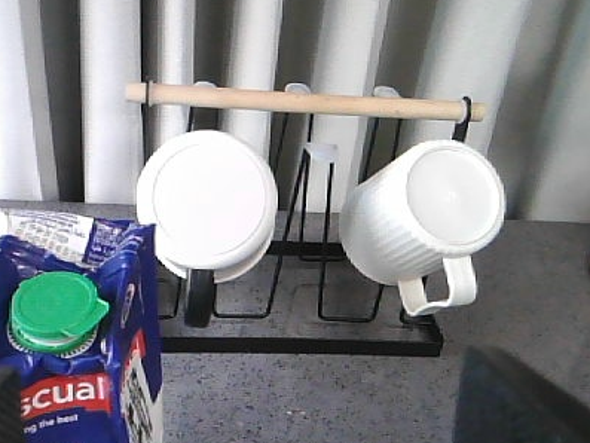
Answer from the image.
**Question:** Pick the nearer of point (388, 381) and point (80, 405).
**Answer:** Should be point (80, 405).

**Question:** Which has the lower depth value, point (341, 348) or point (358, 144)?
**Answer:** It looks like point (341, 348) is nearer.

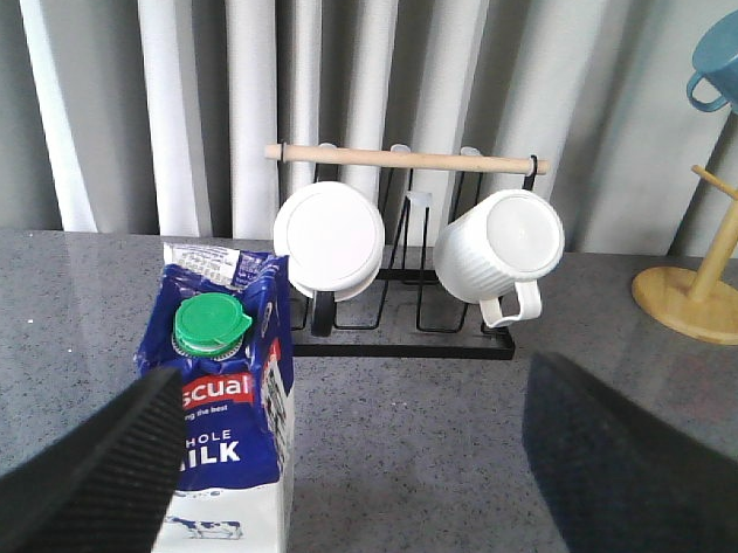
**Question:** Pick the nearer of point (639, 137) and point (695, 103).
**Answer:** Should be point (695, 103).

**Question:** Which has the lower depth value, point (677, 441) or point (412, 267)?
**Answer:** It looks like point (677, 441) is nearer.

